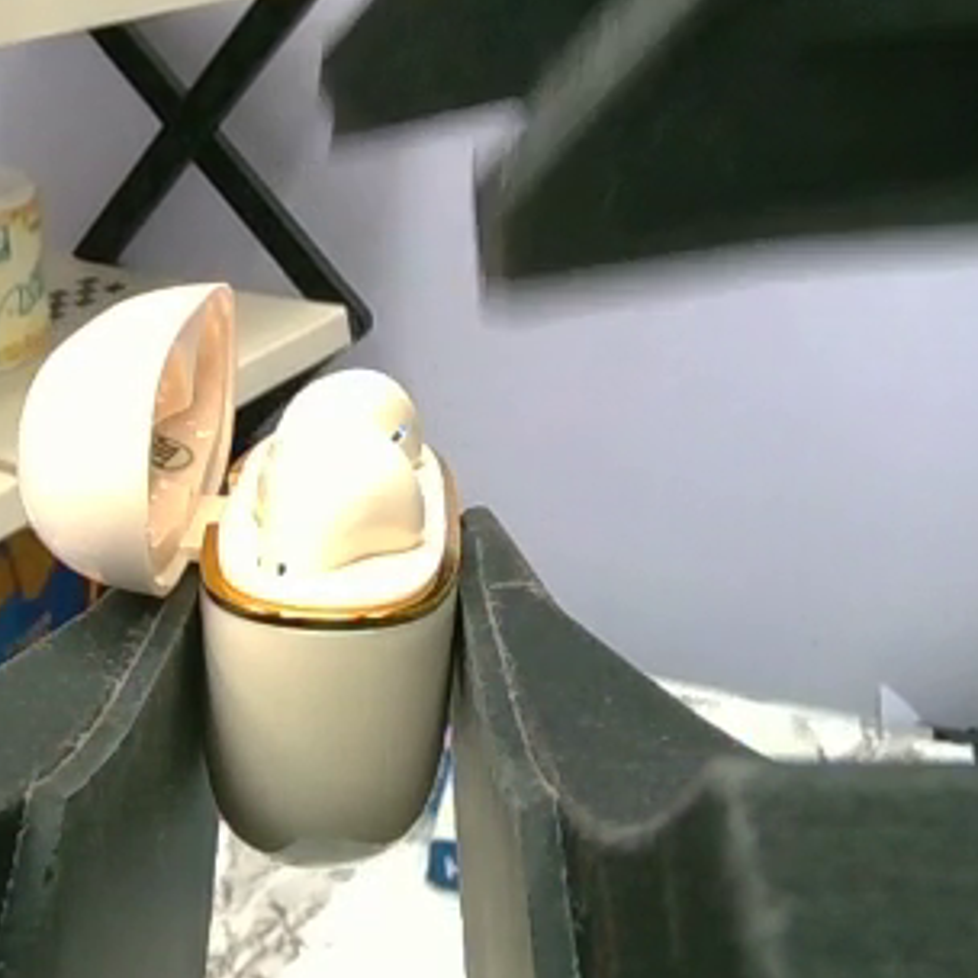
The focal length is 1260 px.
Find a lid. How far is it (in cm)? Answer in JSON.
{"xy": [133, 400], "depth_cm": 10.0}
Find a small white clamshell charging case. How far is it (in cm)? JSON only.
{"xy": [326, 542], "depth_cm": 10.3}
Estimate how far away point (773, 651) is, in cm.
79.5
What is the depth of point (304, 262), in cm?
74.7
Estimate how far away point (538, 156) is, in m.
0.12
